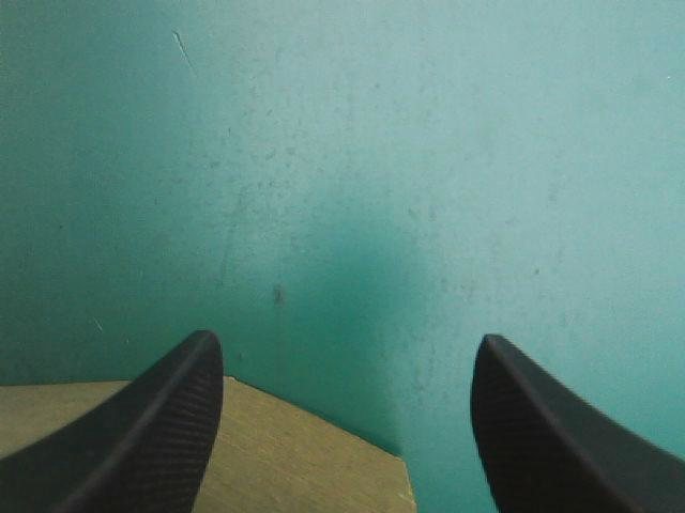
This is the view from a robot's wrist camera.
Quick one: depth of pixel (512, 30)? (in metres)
Approximately 0.267 metres.

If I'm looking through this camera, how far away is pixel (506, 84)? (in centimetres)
Roughly 26.7 centimetres.

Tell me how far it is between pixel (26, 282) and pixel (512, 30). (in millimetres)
Roughly 280 millimetres in a straight line.

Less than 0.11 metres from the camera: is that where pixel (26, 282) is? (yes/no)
No.

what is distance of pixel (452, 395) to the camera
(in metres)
0.271 metres from the camera.

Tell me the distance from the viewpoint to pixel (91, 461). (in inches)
Roughly 2.7 inches.

